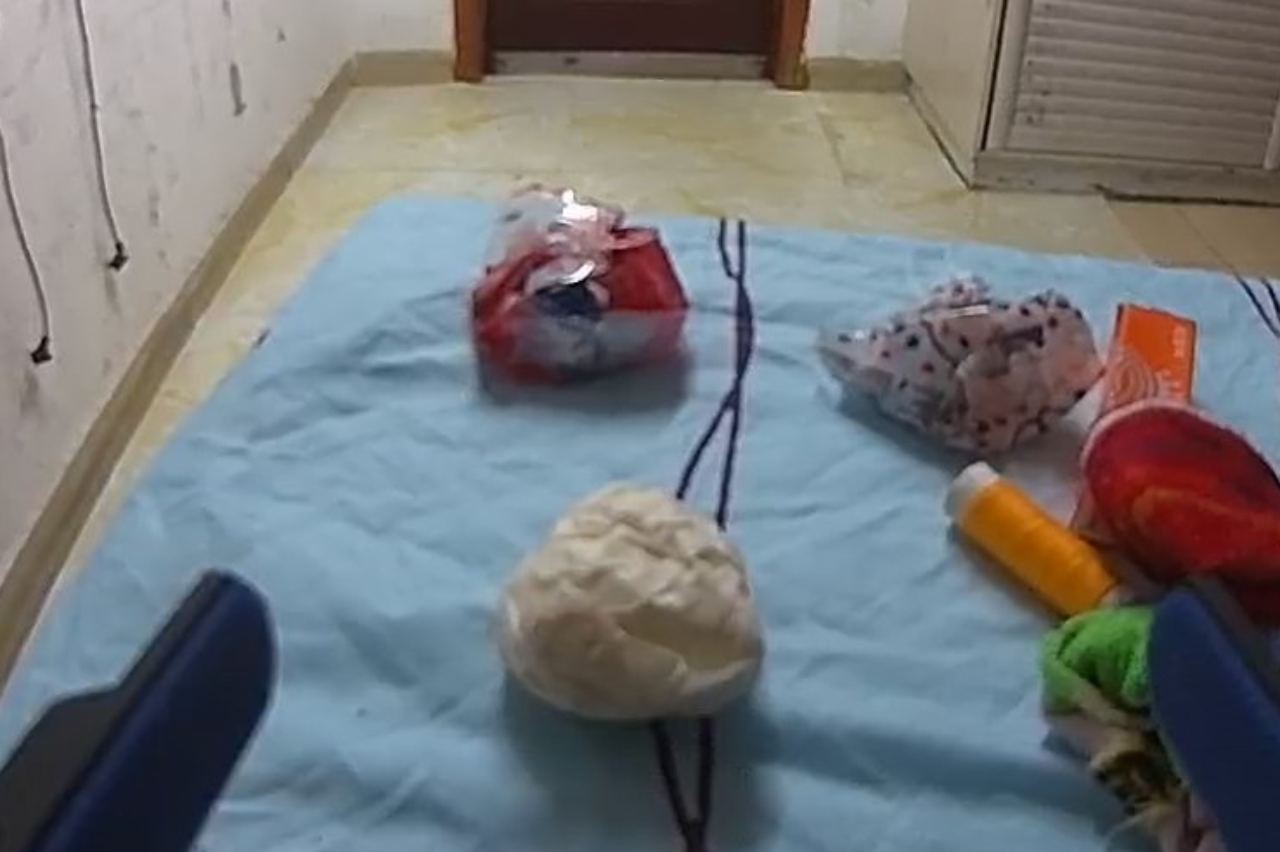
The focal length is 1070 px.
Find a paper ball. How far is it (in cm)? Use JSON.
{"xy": [627, 613], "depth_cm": 18.9}
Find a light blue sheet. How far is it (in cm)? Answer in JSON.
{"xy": [879, 809], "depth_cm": 19.0}
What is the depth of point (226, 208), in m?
1.813
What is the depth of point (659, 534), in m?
0.202
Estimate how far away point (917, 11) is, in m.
2.576
